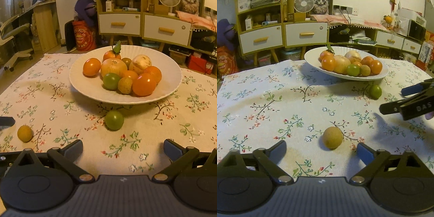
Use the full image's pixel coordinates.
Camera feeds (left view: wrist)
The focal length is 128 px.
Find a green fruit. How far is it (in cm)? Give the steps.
Position in the image: (114, 120)
Edges: (109, 110), (119, 129)
Size in the image = sqrt((119 - 109)**2 + (129 - 110)**2) = 21 px
Actual size ~ 2.8 cm
Depth = focal length * actual size / size in the image = 128 * 2.8 / 21 = 17.1 cm
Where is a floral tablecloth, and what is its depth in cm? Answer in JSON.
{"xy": [201, 124], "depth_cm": 17.4}
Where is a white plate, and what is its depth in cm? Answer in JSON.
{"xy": [172, 75], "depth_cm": 21.6}
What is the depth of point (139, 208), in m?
0.035
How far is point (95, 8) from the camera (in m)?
0.843
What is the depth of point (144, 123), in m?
0.178
